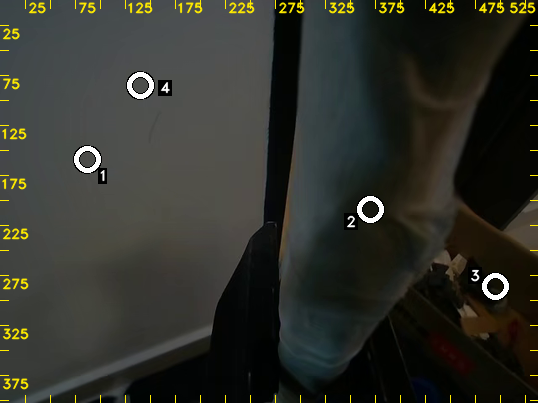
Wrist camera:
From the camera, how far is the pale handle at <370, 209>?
7.0 centimetres.
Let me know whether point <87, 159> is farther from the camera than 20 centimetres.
Yep.
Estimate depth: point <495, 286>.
97.5 centimetres.
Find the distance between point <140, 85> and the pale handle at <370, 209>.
32.3 centimetres.
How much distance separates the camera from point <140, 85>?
33.4 centimetres.
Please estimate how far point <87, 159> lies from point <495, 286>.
107.2 centimetres.
